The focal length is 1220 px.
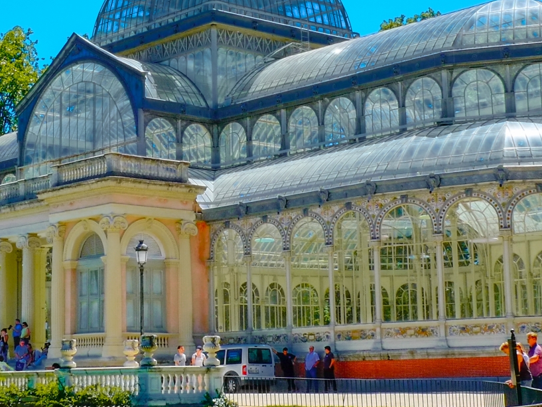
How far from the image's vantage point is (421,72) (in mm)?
41125

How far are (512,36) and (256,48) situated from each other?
13.7 m

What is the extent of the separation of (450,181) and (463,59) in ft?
20.9

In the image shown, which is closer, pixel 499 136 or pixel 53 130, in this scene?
pixel 499 136

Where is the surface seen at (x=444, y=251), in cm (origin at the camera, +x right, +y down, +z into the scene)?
(619, 169, 4391)

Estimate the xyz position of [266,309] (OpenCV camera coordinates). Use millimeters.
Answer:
(-170, 3696, 43070)

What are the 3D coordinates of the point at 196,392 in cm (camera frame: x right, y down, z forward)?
(-177, 443, 2892)

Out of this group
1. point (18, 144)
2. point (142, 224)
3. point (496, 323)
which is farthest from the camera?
point (18, 144)

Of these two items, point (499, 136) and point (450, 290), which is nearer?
point (499, 136)

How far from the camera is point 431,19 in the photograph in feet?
143

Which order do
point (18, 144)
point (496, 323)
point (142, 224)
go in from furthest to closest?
1. point (18, 144)
2. point (142, 224)
3. point (496, 323)

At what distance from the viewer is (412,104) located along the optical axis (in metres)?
41.6

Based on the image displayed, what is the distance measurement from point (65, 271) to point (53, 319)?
1752 millimetres

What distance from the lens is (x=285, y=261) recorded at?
4057cm

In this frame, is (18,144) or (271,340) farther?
(18,144)

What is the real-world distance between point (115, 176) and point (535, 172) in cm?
1343

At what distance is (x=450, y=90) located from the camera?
40440mm

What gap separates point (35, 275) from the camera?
4491cm

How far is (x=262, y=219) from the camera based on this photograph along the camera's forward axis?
40405 millimetres

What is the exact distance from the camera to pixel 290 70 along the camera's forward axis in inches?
1843

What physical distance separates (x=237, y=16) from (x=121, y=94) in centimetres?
718

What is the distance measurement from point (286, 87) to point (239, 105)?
2266 millimetres

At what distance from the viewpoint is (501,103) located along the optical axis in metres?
39.6
